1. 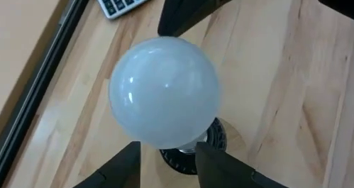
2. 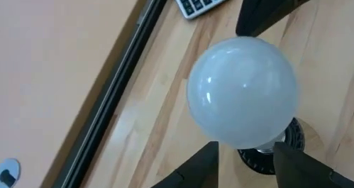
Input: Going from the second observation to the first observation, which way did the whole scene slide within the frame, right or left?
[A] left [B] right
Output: A
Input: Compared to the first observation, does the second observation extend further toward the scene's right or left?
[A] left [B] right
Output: A
